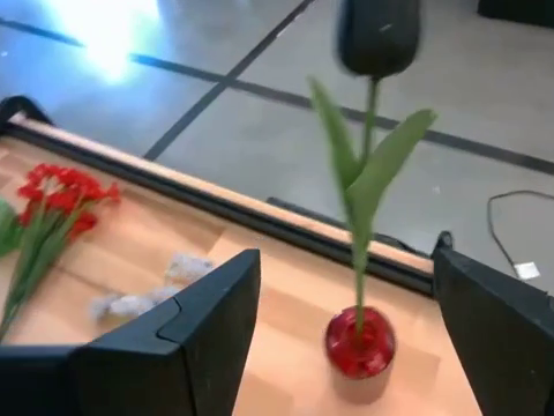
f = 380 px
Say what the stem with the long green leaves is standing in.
It is standing in a small red container.
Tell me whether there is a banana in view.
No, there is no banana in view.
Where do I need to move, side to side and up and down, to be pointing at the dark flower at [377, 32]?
The move is 1.0 cm to the right and 6.7 cm up.
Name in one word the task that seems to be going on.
Arranging
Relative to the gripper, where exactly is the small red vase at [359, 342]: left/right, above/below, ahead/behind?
1.5 cm to the right, 12.5 cm down and 11.5 cm forward to reach the small red vase at [359, 342].
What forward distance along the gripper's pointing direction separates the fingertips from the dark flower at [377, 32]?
5.6 cm or so.
